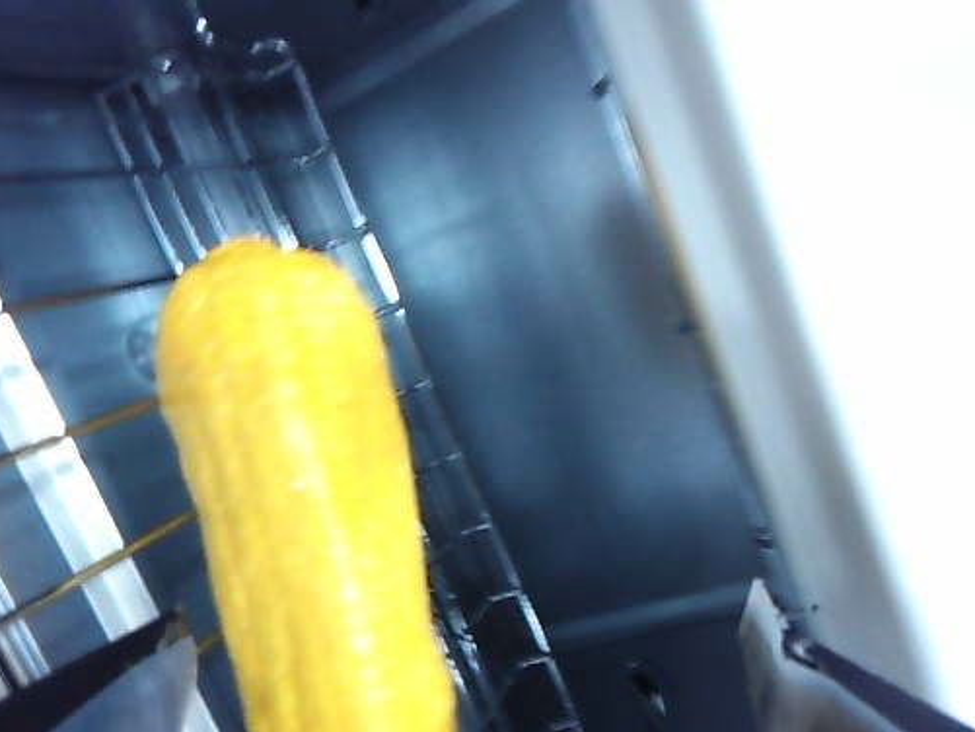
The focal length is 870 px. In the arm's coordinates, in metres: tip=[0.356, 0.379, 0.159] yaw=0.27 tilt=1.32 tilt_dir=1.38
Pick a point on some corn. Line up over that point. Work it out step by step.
Corn: at (306, 583)
Spot straight below the gripper: (439, 643)
Gap right in the image ~ -0.018 m
Gap up in the image ~ 0.004 m
Image right, in the arm's axes = (cos(yaw), sin(yaw)) = (cos(0.27), sin(0.27)) = (0.964, 0.267)
Image up, in the arm's axes = (-sin(yaw), cos(yaw)) = (-0.267, 0.964)
Move = gap right * image right + gap up * image up = -0.018 * (0.964, 0.267) + 0.004 * (-0.267, 0.964) = (-0.018, -0.001) m
Target = tip + move = (0.356, 0.379) + (-0.018, -0.001) = (0.338, 0.378) m
Distance to move = sqrt((-0.018)**2 + (-0.001)**2) = 0.018 m
Lined up before moving (within 0.02 m)? 0.018 < 0.02, so yes
